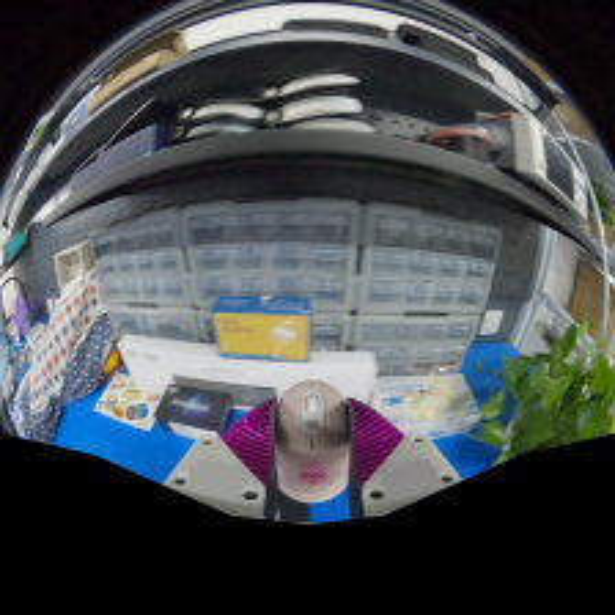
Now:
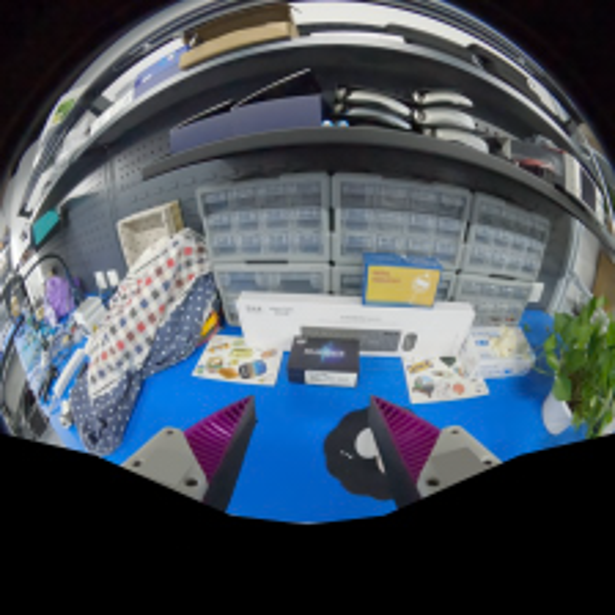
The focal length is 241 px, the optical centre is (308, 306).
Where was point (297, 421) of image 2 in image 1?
[161, 470]
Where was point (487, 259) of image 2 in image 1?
[397, 293]
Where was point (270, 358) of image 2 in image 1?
[153, 402]
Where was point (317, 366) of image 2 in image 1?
[179, 418]
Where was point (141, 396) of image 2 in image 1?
[61, 420]
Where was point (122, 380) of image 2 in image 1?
[48, 403]
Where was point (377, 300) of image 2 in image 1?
[234, 352]
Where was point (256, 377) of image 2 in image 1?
[138, 420]
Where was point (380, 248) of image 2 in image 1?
[242, 289]
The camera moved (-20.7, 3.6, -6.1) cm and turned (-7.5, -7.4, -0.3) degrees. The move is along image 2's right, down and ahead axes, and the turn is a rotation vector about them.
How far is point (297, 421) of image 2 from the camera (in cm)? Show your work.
In image 1: (161, 470)
Lens distortion: too large to triangulate
Depth by eye: about 42.1 cm
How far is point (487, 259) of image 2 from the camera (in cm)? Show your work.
In image 1: (397, 293)
Lens distortion: too large to triangulate
Depth by eye: about 42.8 cm
